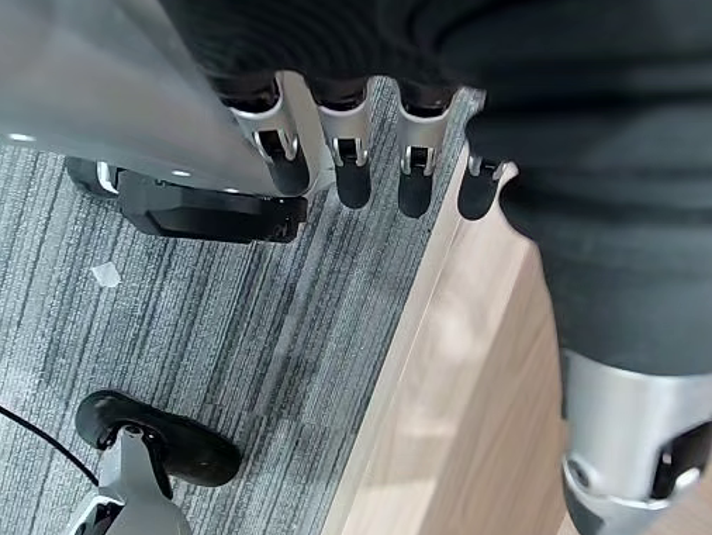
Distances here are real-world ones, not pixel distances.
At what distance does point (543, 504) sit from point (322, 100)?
0.653m

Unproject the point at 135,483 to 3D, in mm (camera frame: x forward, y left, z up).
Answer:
(386, 194, -191)

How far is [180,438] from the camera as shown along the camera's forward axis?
0.519m

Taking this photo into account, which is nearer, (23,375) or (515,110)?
(515,110)

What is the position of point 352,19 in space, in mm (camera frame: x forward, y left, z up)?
(66, 0, 34)

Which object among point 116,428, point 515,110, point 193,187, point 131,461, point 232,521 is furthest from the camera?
point 232,521

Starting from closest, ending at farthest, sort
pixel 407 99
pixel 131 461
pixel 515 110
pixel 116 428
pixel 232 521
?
pixel 515 110
pixel 407 99
pixel 131 461
pixel 116 428
pixel 232 521

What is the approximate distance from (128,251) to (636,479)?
54.5cm

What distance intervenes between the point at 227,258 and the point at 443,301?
262 mm

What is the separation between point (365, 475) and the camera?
523 millimetres

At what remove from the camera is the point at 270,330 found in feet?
1.818

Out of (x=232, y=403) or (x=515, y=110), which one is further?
(x=232, y=403)

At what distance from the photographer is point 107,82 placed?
0.402 feet

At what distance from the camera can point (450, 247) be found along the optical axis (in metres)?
0.520

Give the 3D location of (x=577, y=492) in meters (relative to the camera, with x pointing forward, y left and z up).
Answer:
(0.070, -0.038, -0.038)

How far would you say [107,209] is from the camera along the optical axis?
1.680ft

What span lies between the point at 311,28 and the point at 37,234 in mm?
543

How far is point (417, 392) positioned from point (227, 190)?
39.7cm

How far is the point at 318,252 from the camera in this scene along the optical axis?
0.559m

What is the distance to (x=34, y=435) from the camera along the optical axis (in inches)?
20.17

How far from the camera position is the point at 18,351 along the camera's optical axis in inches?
19.87

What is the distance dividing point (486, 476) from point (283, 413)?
28.3 centimetres
